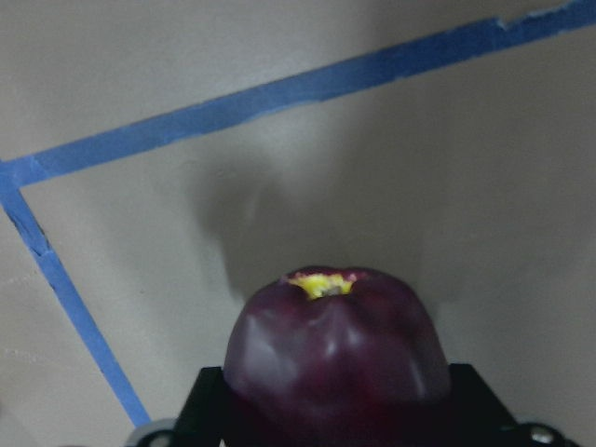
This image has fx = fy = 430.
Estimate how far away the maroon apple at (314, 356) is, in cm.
15.0
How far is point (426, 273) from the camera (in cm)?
17.5
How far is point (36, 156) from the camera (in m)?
0.165
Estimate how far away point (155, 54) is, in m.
0.149
